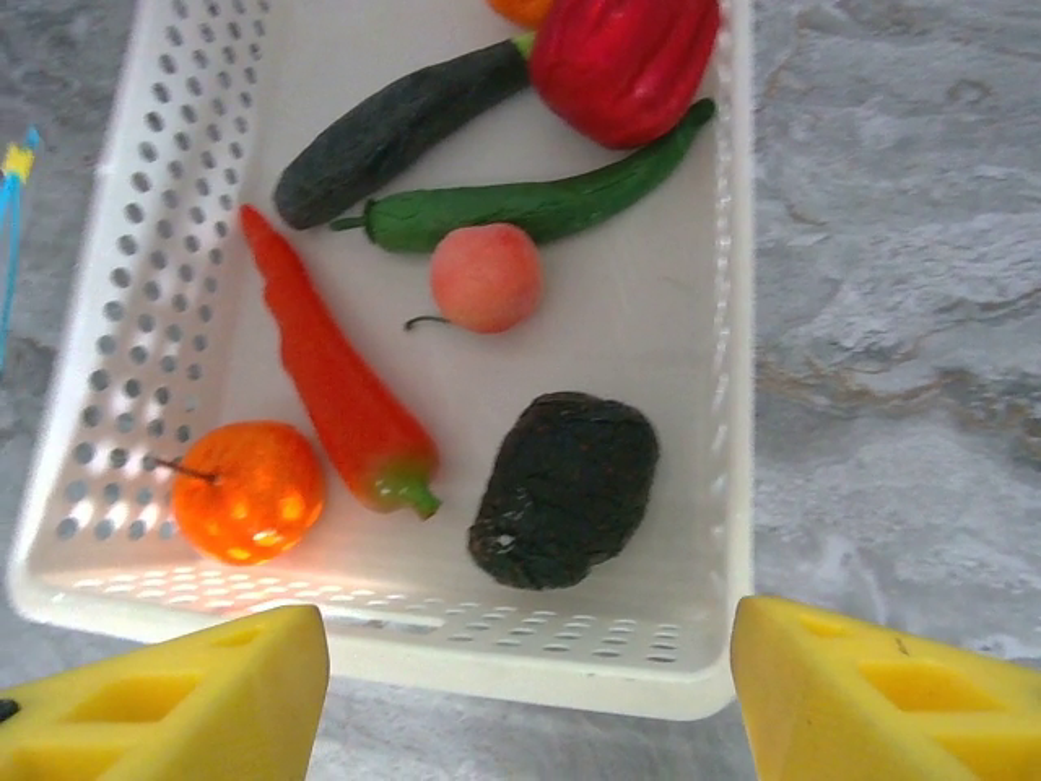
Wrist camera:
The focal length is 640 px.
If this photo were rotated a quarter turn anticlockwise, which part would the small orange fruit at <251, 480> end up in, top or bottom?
bottom

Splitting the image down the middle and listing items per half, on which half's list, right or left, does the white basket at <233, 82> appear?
left

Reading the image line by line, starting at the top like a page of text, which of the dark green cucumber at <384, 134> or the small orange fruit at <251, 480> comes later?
the small orange fruit

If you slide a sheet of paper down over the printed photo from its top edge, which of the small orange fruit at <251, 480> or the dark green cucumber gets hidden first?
the dark green cucumber

